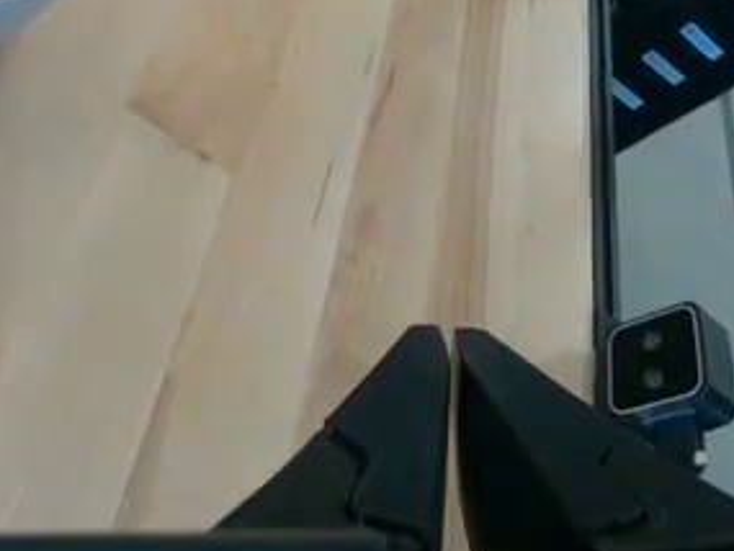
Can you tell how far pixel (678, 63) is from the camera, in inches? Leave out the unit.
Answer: 24.9
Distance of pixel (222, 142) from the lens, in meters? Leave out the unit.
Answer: 0.296
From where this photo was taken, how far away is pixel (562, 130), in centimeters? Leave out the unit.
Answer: 45.0
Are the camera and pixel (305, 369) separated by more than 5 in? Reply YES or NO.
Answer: YES
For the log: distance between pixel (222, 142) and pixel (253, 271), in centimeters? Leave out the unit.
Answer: 4.9
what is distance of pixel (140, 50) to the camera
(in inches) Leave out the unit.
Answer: 11.4
